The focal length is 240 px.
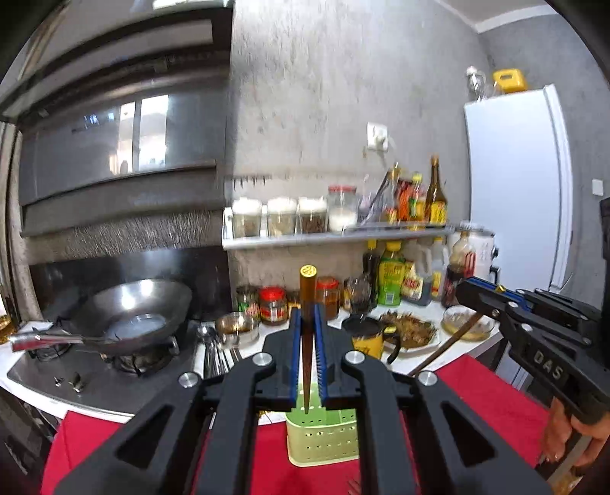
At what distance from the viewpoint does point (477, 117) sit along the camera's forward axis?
744 mm

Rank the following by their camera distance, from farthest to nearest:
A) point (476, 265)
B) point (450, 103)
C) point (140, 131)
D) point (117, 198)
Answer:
1. point (450, 103)
2. point (476, 265)
3. point (117, 198)
4. point (140, 131)

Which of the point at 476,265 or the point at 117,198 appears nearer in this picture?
the point at 117,198

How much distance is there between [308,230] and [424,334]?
1.445 ft

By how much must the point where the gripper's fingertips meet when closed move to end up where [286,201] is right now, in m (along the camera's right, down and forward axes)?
(-0.045, -0.178, 0.469)

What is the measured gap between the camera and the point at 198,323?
0.679 meters

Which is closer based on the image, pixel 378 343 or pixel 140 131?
pixel 378 343

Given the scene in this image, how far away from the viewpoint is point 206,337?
0.598 metres

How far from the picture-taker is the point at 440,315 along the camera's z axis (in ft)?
2.331

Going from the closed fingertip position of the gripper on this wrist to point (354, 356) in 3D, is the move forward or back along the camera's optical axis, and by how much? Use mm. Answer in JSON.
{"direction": "back", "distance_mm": 54}

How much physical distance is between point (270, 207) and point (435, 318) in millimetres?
646

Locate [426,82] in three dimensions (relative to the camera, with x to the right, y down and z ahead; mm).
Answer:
(546, -782, 727)

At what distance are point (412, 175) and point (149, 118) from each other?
0.865m

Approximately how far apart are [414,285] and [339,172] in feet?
1.585

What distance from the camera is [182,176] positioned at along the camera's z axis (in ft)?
1.869

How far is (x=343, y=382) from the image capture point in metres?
0.070

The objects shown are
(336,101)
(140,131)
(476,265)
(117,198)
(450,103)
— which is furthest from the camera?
(450,103)

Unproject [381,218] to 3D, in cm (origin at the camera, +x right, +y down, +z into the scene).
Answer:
(24.1, -12.0, 70.3)

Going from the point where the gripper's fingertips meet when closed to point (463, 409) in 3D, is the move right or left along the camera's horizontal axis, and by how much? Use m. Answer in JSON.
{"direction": "right", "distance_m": 0.048}

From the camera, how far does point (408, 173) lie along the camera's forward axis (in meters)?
0.744

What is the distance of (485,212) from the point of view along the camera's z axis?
828 millimetres

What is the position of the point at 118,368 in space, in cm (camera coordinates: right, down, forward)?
(-46.7, 28.3, 40.1)

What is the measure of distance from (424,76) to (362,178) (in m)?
0.646

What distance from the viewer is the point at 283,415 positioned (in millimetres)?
370

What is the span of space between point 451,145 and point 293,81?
74.2 centimetres

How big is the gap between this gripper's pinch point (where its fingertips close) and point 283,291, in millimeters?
609

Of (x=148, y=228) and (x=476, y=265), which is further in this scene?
(x=476, y=265)
